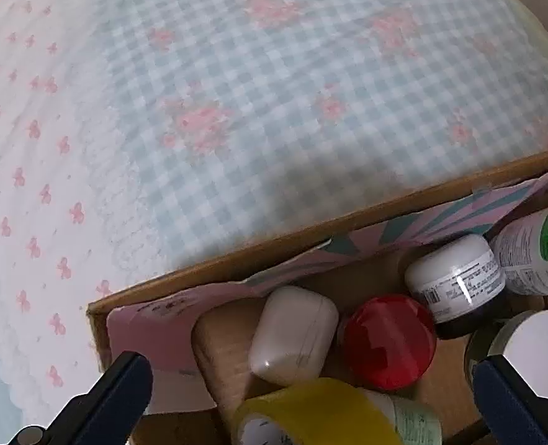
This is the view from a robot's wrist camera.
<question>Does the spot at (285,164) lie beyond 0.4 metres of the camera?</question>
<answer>No</answer>
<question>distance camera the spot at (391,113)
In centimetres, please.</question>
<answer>About 27.6 centimetres</answer>
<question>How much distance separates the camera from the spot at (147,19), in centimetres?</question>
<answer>About 30.9 centimetres</answer>
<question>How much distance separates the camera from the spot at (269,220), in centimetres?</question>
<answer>About 25.8 centimetres</answer>
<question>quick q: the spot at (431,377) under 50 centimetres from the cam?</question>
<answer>Yes</answer>
